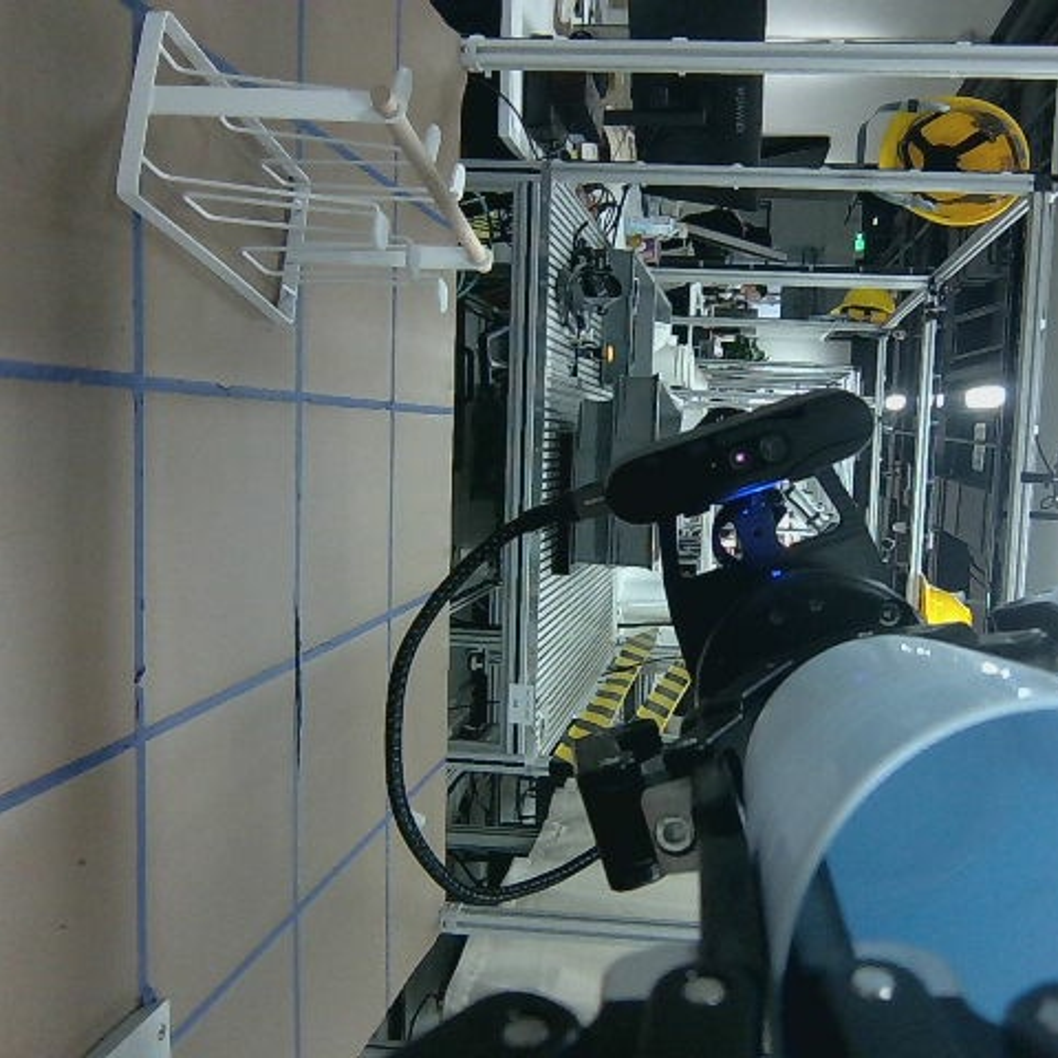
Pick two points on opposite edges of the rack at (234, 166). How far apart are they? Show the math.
Physical size ~ 24.1 cm
Edge pixels: (124, 144), (470, 225)
Apparent size = sqrt((470 - 124)**2 + (225 - 144)**2) = 355 px
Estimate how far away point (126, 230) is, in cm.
64.8
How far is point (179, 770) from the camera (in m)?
0.750
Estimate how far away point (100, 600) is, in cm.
64.6
